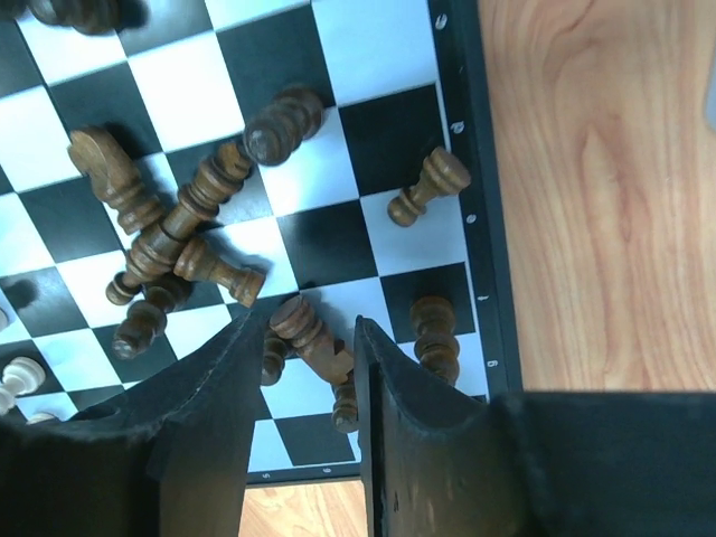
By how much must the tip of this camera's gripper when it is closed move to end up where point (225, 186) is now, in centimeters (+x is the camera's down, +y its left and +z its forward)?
(-4.4, 2.7, 0.5)

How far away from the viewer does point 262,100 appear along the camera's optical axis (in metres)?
0.155

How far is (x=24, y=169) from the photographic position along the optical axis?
170 millimetres

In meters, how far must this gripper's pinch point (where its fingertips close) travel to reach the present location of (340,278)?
0.038

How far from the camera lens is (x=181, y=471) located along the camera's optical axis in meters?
0.070

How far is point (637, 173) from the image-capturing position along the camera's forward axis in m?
0.176

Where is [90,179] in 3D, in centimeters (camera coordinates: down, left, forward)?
(-3.0, 9.1, 15.7)

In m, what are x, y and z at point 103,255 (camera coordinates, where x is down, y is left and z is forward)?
(-0.005, 0.102, 0.185)

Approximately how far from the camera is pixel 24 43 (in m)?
0.150

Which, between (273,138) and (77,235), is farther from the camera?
(77,235)

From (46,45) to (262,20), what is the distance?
0.242ft

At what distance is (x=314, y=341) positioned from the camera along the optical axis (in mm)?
180

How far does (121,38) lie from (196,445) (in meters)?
0.134

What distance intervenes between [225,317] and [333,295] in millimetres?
47

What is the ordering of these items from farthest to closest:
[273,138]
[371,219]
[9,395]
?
[9,395], [371,219], [273,138]

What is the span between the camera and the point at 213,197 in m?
0.157

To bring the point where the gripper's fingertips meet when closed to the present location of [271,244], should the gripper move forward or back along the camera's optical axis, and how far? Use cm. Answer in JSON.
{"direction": "forward", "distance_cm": 3.0}

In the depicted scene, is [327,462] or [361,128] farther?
[327,462]

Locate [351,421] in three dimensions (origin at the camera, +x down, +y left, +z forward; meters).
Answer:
(0.057, 0.003, 0.181)

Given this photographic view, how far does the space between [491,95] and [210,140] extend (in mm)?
97

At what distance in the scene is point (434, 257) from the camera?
0.581 feet

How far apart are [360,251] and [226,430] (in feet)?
0.303

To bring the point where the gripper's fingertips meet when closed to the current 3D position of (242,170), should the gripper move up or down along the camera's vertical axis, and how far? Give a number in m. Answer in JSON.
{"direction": "up", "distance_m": 0.049}

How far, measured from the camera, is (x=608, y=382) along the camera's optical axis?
0.714 feet

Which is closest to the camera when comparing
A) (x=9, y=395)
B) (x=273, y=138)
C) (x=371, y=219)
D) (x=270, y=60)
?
(x=273, y=138)

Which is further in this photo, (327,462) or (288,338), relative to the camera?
(327,462)

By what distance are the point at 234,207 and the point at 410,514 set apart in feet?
0.432
